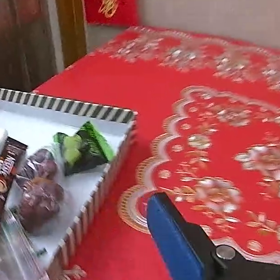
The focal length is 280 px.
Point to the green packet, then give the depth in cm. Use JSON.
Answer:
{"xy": [83, 151], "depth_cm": 26.0}

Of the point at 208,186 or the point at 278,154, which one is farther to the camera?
the point at 278,154

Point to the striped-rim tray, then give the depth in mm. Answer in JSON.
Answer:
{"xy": [93, 202], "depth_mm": 217}

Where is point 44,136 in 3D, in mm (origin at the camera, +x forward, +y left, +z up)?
(313, 111, 4)

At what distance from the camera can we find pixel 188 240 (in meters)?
0.09

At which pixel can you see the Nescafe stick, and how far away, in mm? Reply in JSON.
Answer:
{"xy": [0, 184], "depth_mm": 212}

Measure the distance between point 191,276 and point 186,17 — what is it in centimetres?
68.9

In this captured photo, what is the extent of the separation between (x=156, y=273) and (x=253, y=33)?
621mm

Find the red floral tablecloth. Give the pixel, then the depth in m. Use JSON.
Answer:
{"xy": [260, 157], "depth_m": 0.309}

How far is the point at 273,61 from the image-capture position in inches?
21.74

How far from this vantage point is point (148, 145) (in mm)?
318

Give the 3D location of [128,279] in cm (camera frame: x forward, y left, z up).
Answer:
(19.3, 0.2, -10.4)

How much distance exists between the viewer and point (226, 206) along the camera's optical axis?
252 mm

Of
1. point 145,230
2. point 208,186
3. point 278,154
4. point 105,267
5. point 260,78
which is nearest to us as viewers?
point 105,267

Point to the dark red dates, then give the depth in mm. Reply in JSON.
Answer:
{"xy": [40, 194], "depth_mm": 199}

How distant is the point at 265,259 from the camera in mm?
207

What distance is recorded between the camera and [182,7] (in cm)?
65.5

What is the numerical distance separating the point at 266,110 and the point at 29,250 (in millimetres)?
369

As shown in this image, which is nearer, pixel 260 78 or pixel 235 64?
pixel 260 78

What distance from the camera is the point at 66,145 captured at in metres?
0.26

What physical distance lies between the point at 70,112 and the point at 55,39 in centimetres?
49.1

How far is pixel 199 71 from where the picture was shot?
48.5 cm
